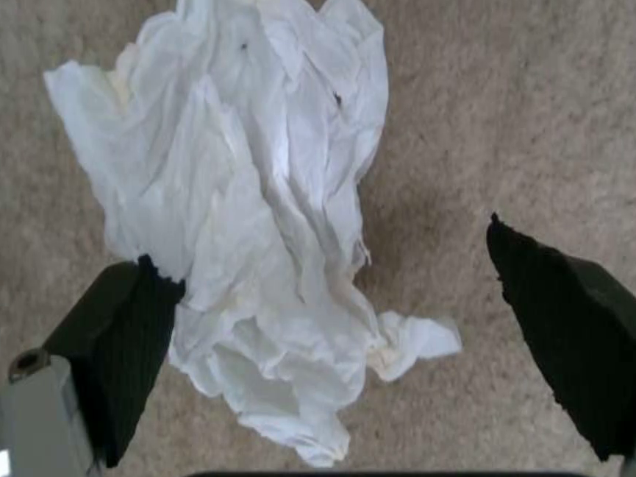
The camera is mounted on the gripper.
(1) What distance is the point at [384, 243] from the camera at?
(A) 2.6 centimetres
(B) 12.7 centimetres
(C) 4.4 centimetres
(D) 7.5 centimetres
Solution: (B)
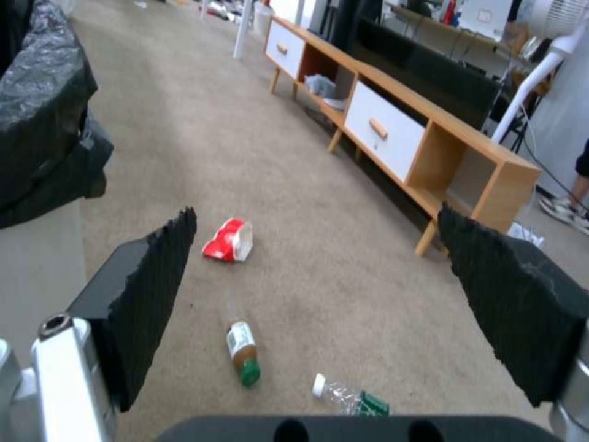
(2) What distance is the point at [213, 211] from the camera at?
(A) 157.4 centimetres
(B) 94.3 centimetres
Solution: (B)
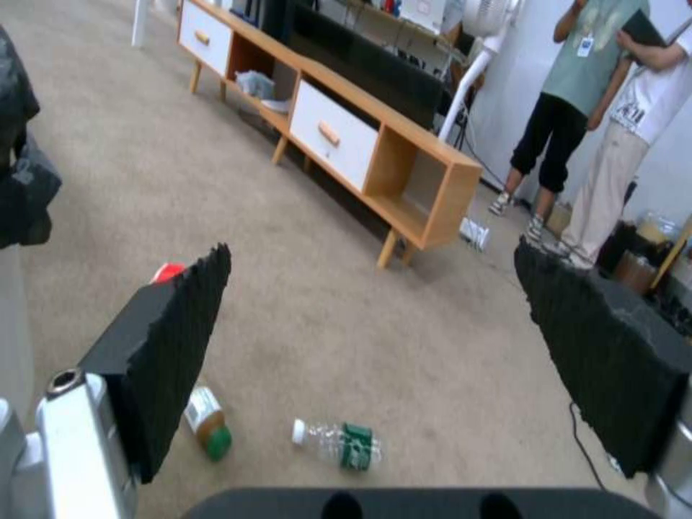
(3) What distance is the point at [223, 151] from the camera at?
(A) 156.8 centimetres
(B) 52.6 centimetres
(C) 30.5 centimetres
(D) 90.8 centimetres
Solution: (A)
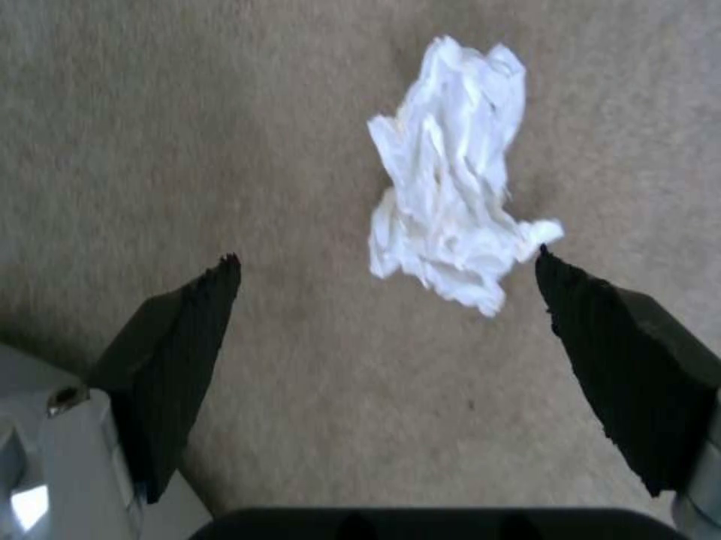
(4) What distance is the point at [572, 331] from the camera at?
(A) 10.6 centimetres
(B) 20.5 centimetres
Solution: (A)
